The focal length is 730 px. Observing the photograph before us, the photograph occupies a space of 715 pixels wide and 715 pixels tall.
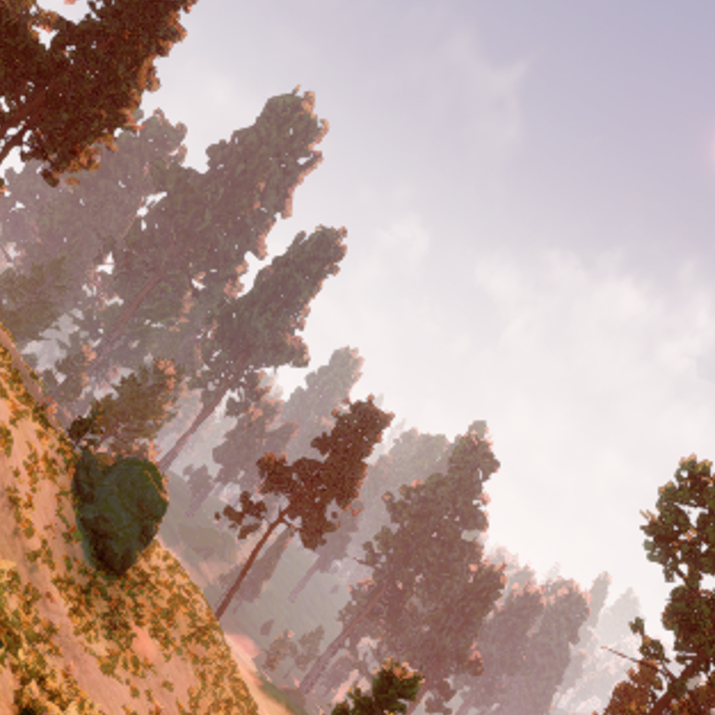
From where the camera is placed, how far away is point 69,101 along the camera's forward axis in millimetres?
48355

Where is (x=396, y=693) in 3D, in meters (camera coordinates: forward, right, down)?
(27.53, 1.58, 13.56)

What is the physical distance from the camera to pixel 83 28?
50006mm

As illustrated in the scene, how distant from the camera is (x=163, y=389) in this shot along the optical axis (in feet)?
251

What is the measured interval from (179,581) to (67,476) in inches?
358

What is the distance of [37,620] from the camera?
17835 millimetres

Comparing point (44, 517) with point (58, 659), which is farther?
point (44, 517)

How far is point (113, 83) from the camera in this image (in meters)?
47.9

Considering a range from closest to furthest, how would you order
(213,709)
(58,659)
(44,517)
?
(58,659), (44,517), (213,709)

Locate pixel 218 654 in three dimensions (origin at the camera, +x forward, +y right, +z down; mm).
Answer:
(31471, -6159, 13394)

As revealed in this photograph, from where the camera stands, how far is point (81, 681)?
60.8 feet

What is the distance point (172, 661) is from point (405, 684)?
9.00m

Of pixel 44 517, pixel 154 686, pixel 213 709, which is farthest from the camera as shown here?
pixel 213 709

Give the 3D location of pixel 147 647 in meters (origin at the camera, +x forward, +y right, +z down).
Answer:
(24.51, -7.18, 10.12)

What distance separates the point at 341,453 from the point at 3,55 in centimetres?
3468

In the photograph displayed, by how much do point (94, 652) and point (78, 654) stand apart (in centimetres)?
112

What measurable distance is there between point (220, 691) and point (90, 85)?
3549 centimetres

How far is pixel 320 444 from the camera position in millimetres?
62759

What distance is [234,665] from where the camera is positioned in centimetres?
3295

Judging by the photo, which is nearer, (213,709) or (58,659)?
(58,659)

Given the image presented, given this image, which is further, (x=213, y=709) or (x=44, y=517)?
(x=213, y=709)

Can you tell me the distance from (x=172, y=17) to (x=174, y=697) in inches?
1598

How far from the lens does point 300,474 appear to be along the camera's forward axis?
2485 inches
